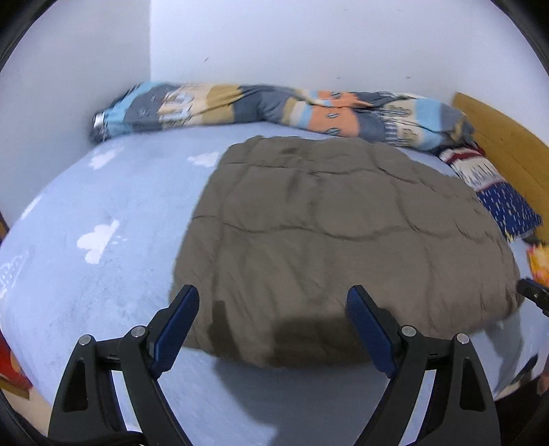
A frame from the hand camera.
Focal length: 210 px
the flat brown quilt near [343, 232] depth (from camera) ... 18 centimeters
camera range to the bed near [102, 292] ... 20 centimeters
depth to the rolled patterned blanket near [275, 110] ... 65 centimeters
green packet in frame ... N
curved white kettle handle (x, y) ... curved white kettle handle not visible
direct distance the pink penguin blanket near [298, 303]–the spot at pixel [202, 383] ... can't see any pink penguin blanket
